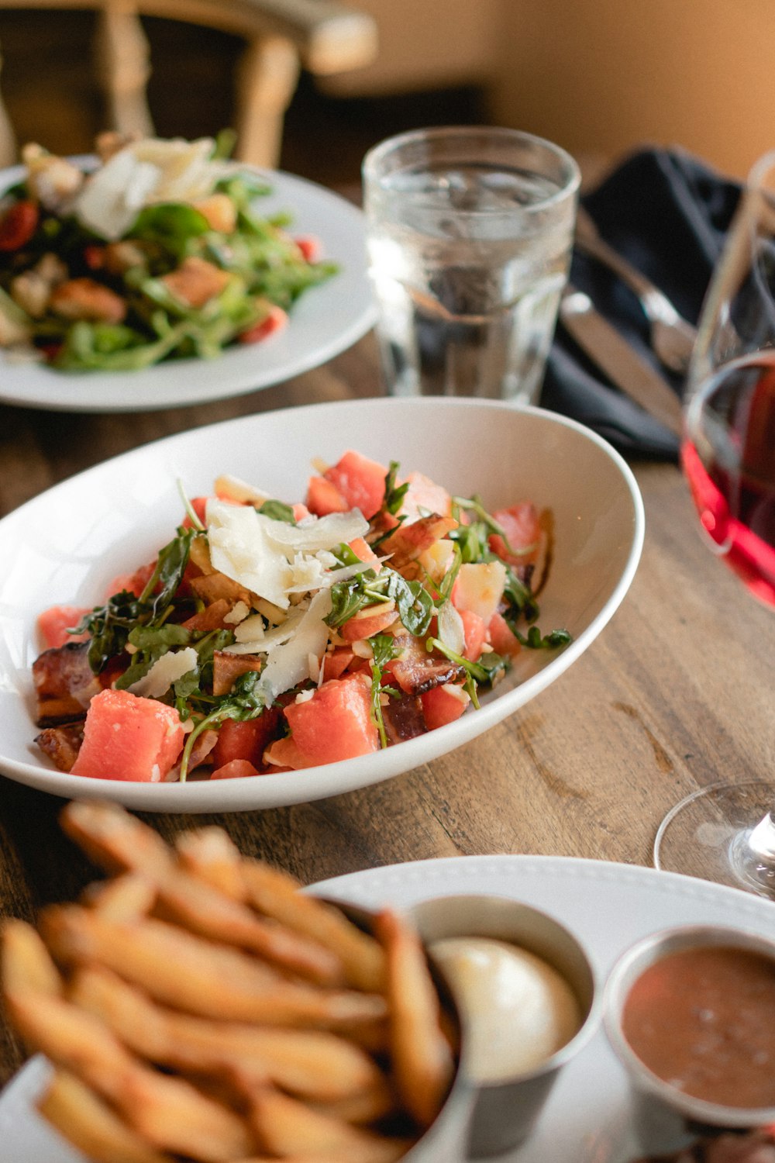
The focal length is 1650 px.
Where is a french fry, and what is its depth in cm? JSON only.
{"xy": [198, 972], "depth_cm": 34.8}
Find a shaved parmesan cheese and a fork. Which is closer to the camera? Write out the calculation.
Shaved parmesan cheese: at (276, 548), depth ≈ 51.0 cm
Fork: at (649, 297), depth ≈ 73.3 cm
Depths: 51.0 < 73.3
Answer: shaved parmesan cheese
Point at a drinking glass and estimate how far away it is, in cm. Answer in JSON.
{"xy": [467, 258], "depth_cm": 63.5}
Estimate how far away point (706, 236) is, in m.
0.77
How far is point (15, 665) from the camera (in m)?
0.52
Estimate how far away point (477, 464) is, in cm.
58.9
